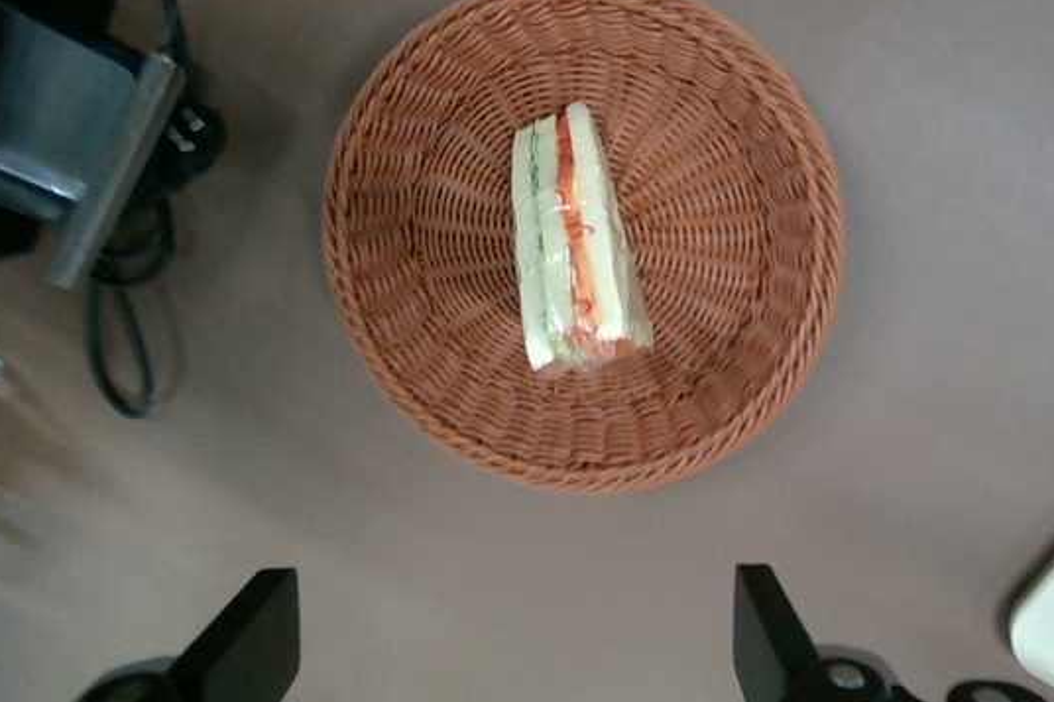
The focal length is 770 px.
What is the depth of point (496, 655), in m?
0.556
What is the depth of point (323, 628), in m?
0.568
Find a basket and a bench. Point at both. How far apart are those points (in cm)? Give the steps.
Basket: at (402, 323), depth ≈ 46.6 cm
Bench: at (1011, 26), depth ≈ 42.2 cm
Offset across the image ≈ 39.0 cm
Depth offset = 46.6 - 42.2 = 4.4 cm
Total distance = √(offset across the image² + depth offset²) = √(39.0² + 4.4²) = 39.2 cm
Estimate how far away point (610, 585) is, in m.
0.532
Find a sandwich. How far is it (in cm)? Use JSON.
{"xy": [575, 248], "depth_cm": 37.1}
